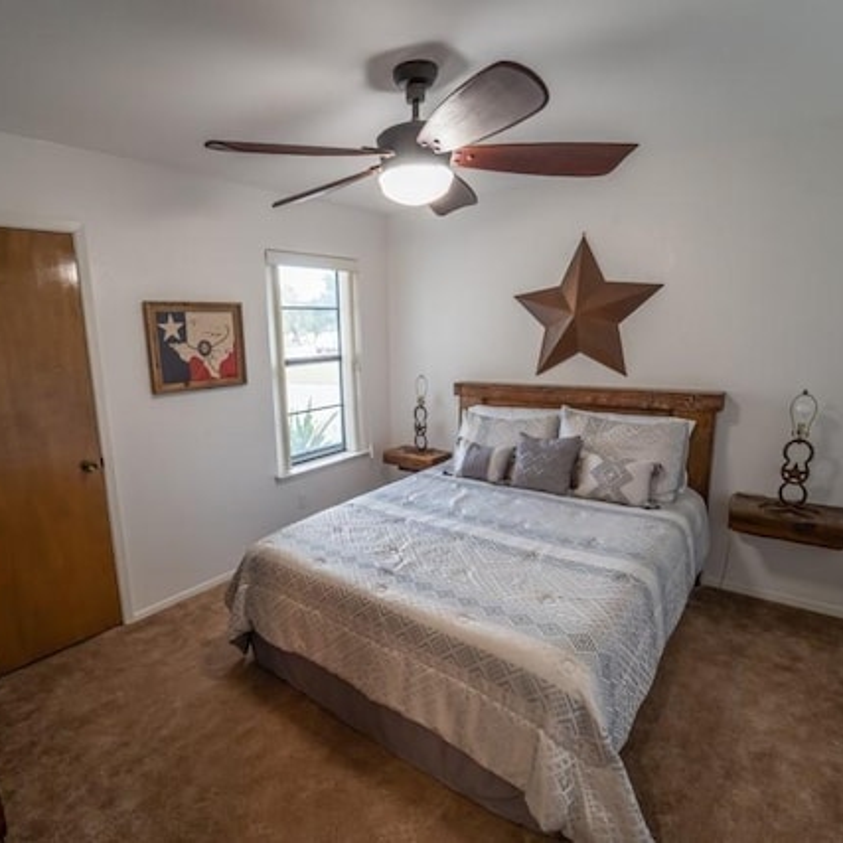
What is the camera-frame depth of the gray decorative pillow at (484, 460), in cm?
321.5
